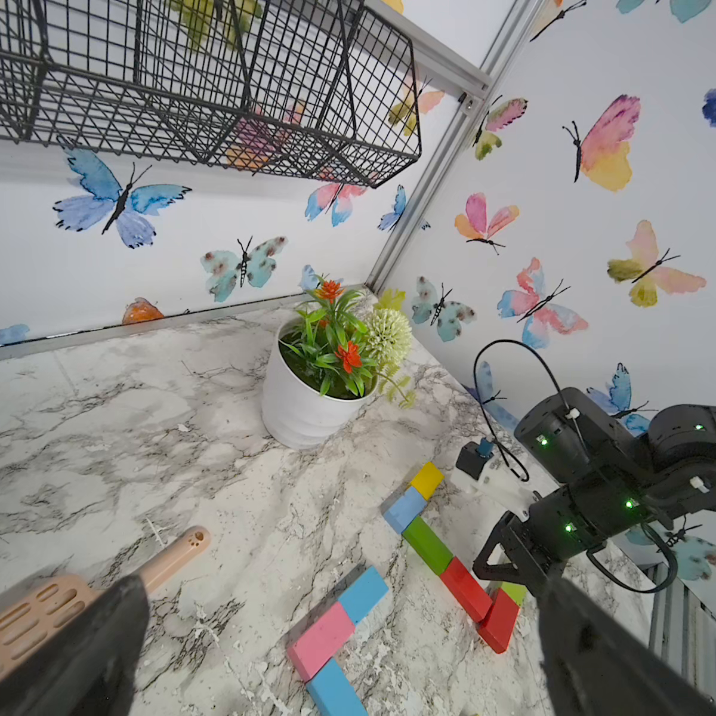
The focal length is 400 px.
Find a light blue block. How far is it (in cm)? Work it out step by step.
Position in the image: (364, 592)
Endpoints: (346, 612), (380, 577)
Size in the image = sqrt((380 - 346)**2 + (612 - 577)**2) = 49 px
Actual size ~ 4.9 cm
Distance from the camera = focal length * actual size / size in the image = 400 * 4.9 / 49 = 40.0 cm
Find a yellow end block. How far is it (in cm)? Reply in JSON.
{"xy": [428, 478], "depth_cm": 55.4}
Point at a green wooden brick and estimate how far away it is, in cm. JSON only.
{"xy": [420, 535], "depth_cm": 48.5}
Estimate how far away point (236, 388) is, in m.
0.527
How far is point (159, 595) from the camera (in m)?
0.340
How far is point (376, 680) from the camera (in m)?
0.373
